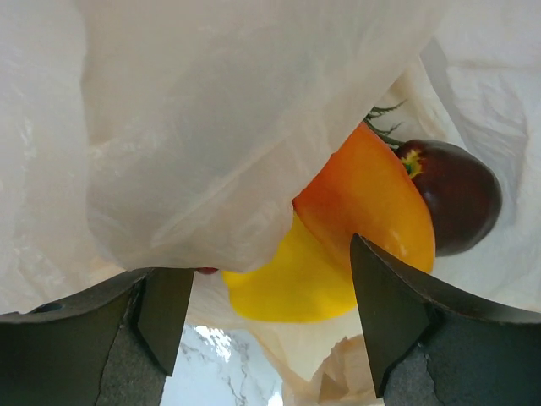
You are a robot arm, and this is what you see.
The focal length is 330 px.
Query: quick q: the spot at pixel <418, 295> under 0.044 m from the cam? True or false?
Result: False
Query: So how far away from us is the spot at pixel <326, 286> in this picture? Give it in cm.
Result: Roughly 19.0 cm
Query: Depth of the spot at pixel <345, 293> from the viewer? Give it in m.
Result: Roughly 0.188 m
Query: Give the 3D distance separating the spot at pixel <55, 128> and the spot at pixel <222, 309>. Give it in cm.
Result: Roughly 19.2 cm
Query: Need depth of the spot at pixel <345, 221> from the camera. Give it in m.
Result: Roughly 0.153 m
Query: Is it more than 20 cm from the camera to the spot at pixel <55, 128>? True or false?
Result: True
